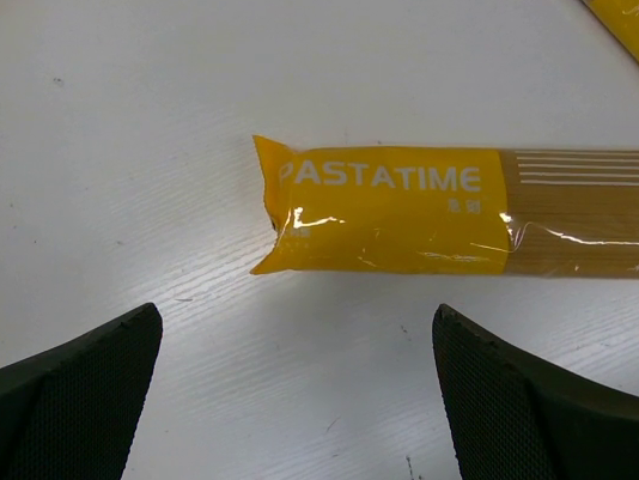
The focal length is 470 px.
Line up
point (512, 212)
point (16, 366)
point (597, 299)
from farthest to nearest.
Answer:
point (597, 299), point (512, 212), point (16, 366)

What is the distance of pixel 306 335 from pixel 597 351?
0.638 feet

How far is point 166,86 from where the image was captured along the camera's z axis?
1.027ft

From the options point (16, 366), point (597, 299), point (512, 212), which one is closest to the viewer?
point (16, 366)

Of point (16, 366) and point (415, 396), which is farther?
point (415, 396)

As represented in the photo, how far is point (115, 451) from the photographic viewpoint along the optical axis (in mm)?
113

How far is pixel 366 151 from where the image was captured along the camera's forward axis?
0.964 ft

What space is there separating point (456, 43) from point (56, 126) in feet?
0.89

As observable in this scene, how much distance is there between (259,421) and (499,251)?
188 mm

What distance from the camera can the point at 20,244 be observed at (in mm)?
306

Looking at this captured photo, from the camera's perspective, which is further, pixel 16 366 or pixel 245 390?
pixel 245 390

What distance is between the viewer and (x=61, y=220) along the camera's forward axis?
0.31 metres

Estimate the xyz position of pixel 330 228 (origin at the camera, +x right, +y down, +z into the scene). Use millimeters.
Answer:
(7, -7, 278)

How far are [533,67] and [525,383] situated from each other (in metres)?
0.29

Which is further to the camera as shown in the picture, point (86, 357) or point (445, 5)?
point (445, 5)

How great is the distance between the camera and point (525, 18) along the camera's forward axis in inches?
12.60

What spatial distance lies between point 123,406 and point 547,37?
0.34m

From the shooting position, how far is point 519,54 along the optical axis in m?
0.32

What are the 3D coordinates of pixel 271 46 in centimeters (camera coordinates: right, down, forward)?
(-3.2, -12.8, 31.6)

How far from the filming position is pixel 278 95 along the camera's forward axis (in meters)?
0.31

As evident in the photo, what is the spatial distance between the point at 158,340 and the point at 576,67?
0.32 metres

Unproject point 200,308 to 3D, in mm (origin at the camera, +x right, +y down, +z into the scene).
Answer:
(-78, 45, 307)

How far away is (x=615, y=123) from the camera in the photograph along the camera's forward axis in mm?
318
